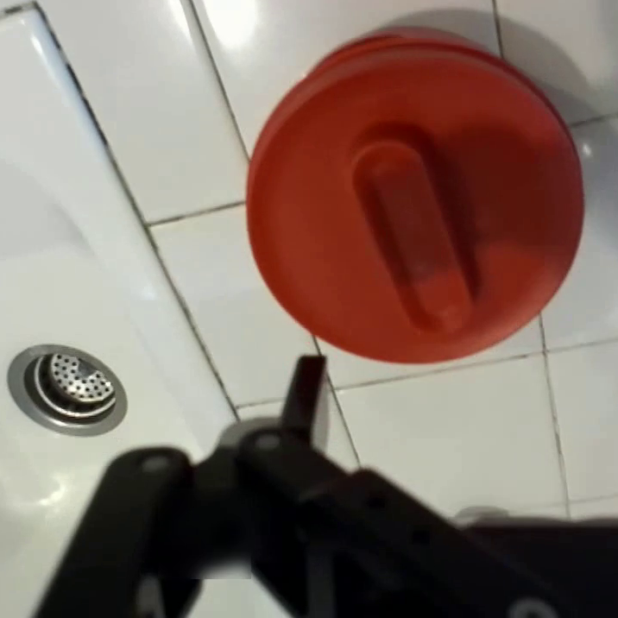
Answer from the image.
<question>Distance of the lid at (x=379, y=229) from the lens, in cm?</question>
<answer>roughly 20.4 cm</answer>
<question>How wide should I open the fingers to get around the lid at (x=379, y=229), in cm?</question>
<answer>roughly 11.6 cm</answer>
